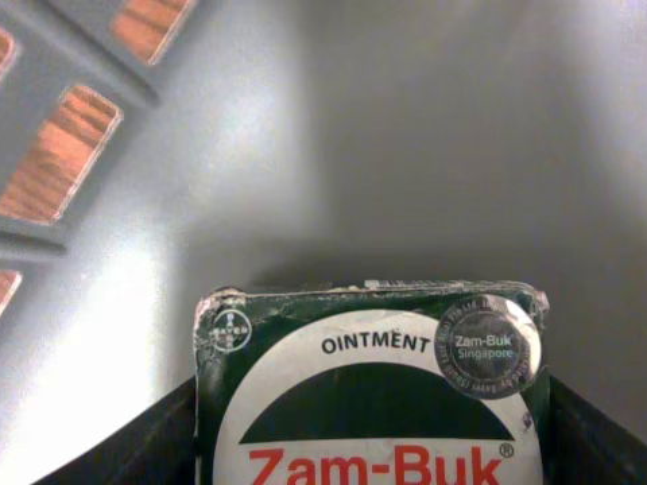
For the point at (270, 243) versus the point at (643, 462), the deeper object is the point at (270, 243).
For the point at (212, 396) versus the point at (398, 232), the deeper object is the point at (398, 232).
The estimated depth of the point at (128, 117) from the camera is nine centimetres.
Looking through the camera, the point at (84, 406) is about ten centimetres away.
